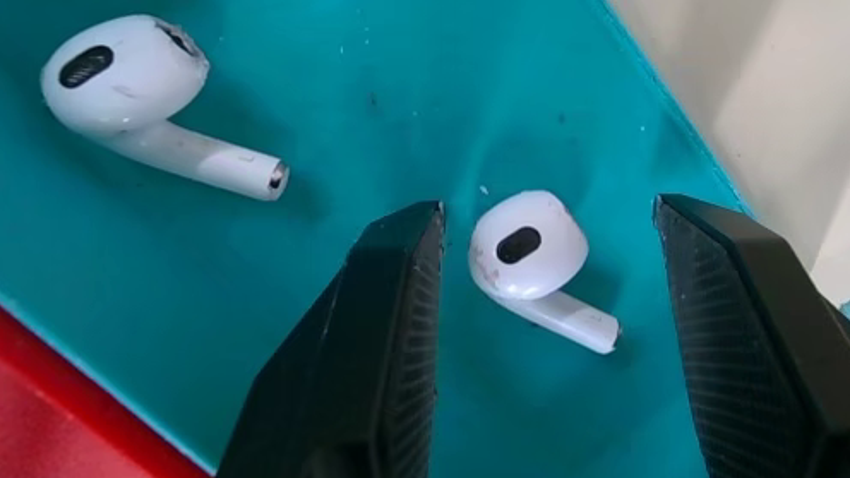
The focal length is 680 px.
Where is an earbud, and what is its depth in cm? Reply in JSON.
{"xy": [131, 71], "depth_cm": 8.3}
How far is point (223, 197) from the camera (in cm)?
10.3
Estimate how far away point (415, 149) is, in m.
0.110
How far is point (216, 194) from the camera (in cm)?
10.3
